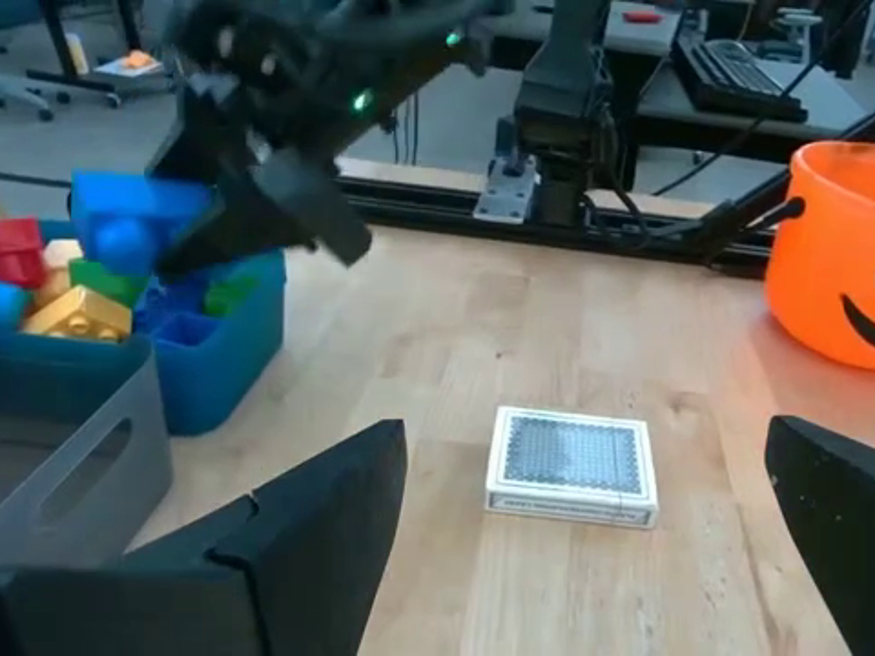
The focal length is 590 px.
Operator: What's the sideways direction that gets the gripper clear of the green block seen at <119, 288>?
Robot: right
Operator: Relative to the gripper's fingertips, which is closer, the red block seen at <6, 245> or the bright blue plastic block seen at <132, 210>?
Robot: the bright blue plastic block
